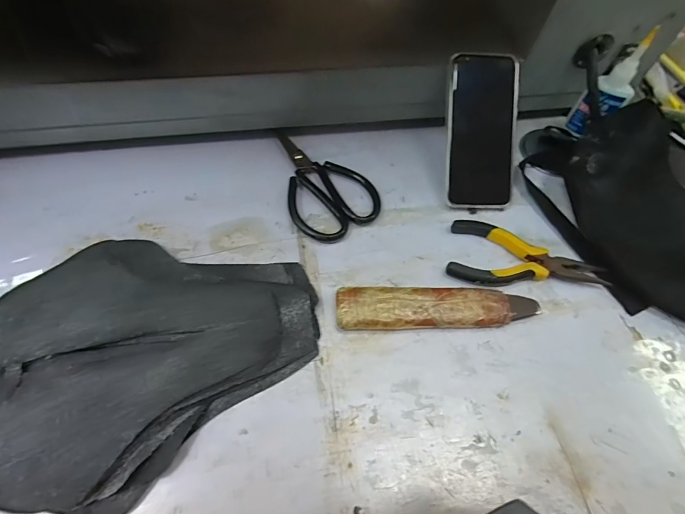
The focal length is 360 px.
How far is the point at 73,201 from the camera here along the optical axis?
398 mm

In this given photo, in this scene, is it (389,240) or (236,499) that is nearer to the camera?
(236,499)

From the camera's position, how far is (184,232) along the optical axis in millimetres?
383

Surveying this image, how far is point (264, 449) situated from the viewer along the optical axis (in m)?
0.283

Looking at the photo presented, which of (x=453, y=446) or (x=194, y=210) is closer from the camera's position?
(x=453, y=446)

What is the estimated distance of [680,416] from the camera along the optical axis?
0.309 meters

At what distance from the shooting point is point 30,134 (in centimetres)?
41.4

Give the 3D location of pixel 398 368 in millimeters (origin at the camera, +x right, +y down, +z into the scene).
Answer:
(49, 98, 320)

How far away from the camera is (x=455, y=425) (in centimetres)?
29.8

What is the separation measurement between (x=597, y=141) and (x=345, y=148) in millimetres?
279

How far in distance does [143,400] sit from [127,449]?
1.31 inches

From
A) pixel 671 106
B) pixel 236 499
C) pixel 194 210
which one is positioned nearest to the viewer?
pixel 236 499

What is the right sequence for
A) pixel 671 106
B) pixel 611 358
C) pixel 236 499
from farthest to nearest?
pixel 671 106 → pixel 611 358 → pixel 236 499

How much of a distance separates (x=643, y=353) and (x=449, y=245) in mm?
199

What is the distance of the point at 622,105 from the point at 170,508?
1.968ft

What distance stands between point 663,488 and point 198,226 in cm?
46.7

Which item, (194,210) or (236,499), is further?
(194,210)

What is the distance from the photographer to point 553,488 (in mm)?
277

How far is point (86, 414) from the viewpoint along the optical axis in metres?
0.271

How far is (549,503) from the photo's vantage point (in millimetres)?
272

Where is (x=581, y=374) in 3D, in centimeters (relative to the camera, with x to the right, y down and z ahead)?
(21.2, 10.4, 32.3)

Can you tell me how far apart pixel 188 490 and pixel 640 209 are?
0.477 metres

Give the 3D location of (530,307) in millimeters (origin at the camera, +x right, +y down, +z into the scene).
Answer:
(178, 48, 345)
